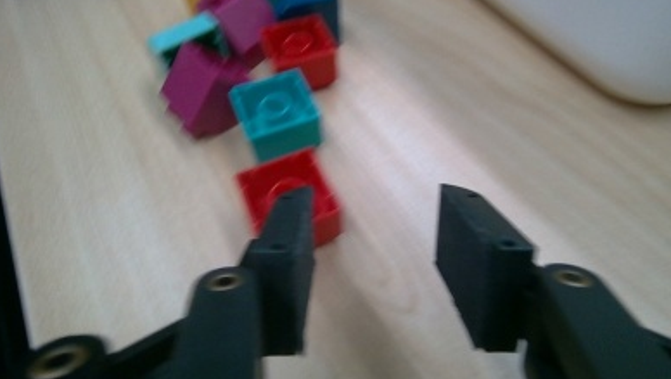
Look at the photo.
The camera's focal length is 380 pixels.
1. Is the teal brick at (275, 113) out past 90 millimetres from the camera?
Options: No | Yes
Yes
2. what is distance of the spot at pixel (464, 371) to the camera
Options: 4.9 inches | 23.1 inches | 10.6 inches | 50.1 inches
4.9 inches
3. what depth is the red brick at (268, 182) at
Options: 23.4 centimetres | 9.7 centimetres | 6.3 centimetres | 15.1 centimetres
15.1 centimetres
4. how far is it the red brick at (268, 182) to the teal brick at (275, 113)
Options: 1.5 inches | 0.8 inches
1.5 inches
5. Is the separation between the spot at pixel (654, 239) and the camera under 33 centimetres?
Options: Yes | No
Yes
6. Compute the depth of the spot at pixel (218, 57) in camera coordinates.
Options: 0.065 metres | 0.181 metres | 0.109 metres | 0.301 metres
0.181 metres
